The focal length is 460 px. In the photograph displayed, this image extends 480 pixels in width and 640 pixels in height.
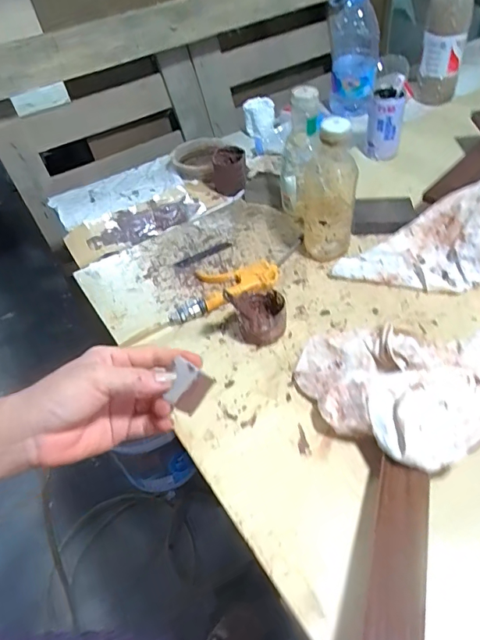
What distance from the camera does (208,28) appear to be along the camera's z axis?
1.124 m

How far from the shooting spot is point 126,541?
1.349 metres

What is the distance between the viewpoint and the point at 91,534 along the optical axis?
1.370 meters

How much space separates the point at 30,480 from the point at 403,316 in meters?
1.319

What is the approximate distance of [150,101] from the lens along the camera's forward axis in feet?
4.037

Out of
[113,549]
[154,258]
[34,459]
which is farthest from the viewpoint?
[113,549]

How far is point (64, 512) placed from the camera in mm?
1429

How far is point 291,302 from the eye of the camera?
2.179ft

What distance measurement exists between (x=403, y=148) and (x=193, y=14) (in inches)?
22.97

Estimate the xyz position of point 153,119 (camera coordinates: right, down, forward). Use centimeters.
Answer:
(-23.9, -55.5, 127.7)

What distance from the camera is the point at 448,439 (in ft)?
1.460

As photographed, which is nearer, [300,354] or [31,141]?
[300,354]

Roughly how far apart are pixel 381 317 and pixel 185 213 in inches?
16.48

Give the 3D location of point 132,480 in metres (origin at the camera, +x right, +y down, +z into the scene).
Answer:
(-0.317, 0.471, 1.372)

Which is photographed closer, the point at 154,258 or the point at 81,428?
the point at 81,428

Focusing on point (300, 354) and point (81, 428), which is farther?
point (300, 354)

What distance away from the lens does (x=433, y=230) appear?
70.8cm

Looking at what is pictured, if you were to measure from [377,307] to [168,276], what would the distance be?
31.9 cm

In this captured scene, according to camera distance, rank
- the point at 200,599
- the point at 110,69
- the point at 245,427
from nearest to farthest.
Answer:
the point at 245,427 → the point at 110,69 → the point at 200,599

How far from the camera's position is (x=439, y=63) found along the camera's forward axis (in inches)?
39.76

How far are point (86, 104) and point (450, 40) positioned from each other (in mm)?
857

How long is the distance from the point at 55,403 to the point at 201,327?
12.92 inches

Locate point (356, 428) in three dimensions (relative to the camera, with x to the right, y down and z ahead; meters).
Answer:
(0.123, 0.115, 0.487)
